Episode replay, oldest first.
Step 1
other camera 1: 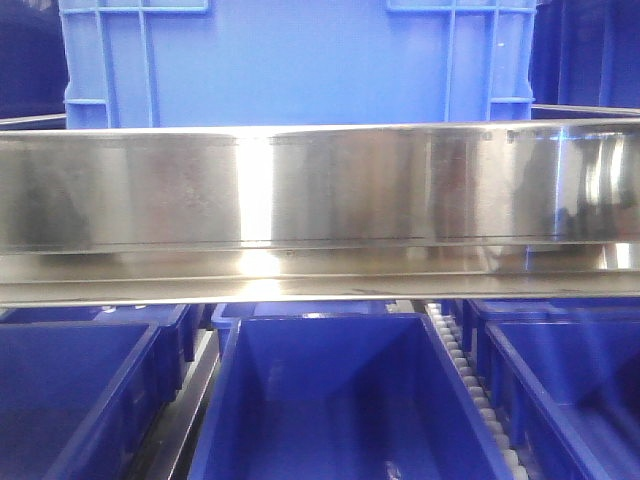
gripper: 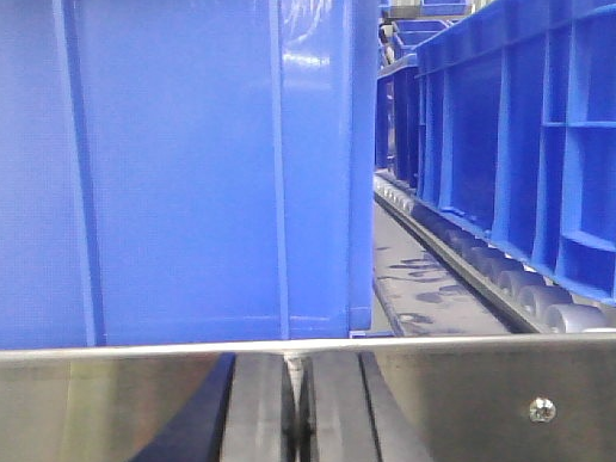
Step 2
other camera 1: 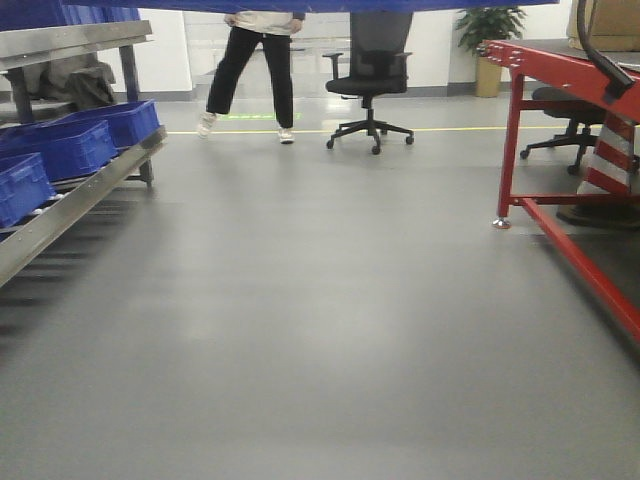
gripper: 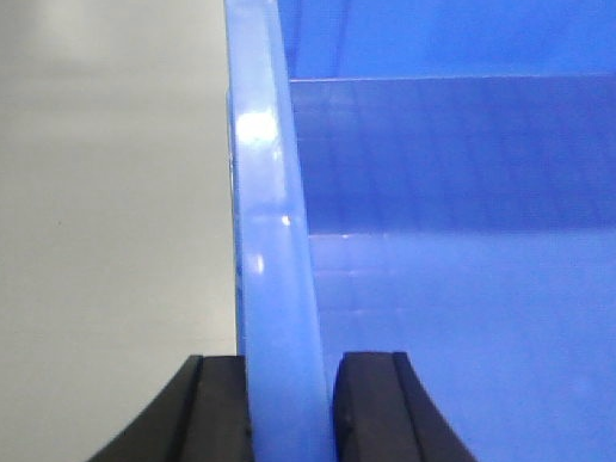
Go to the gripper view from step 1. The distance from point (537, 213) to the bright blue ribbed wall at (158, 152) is 0.209 m.
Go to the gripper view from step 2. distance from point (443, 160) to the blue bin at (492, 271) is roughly 0.072 m
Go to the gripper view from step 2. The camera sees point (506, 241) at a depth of 0.317 m.
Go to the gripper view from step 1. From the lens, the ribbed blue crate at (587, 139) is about 0.276 m away.
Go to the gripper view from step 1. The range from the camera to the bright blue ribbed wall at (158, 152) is 0.218 m.
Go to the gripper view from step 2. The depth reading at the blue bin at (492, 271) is 0.308 m.
